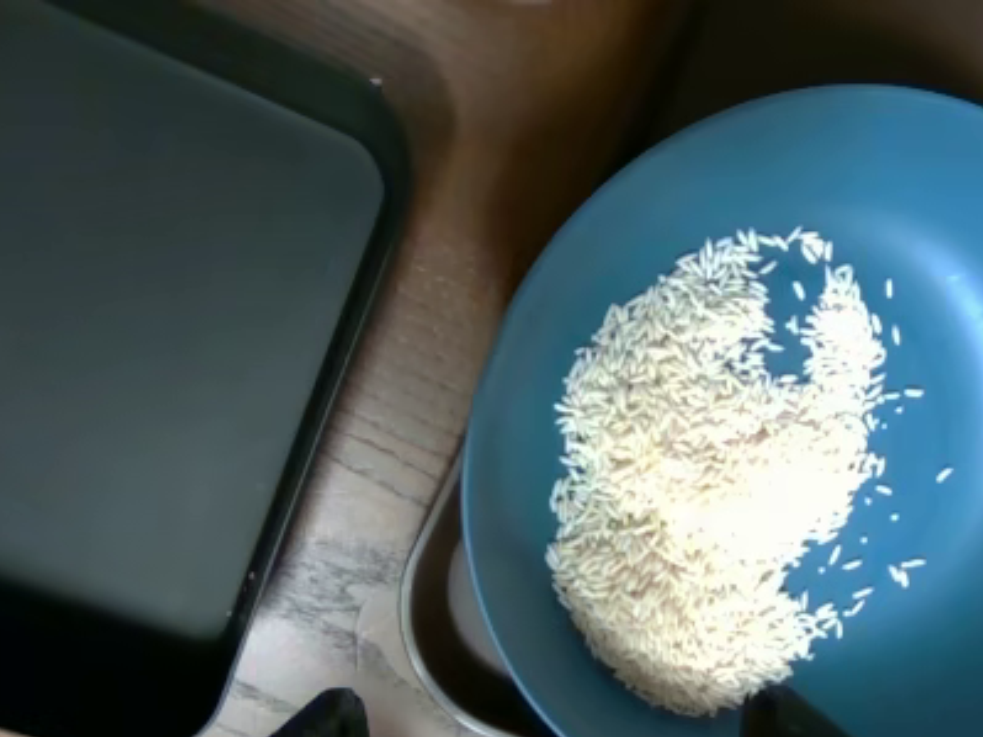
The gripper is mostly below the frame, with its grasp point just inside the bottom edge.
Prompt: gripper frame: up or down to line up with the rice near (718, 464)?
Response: It's down in the gripper's frame.

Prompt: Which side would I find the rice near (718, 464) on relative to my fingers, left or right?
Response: Right, that's it.

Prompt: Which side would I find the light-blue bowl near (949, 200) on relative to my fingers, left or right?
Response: Right, that's it.

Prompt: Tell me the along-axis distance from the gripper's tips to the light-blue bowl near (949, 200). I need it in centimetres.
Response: I'd say 16.0 cm.

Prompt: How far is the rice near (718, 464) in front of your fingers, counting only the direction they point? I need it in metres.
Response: Approximately 0.149 m.

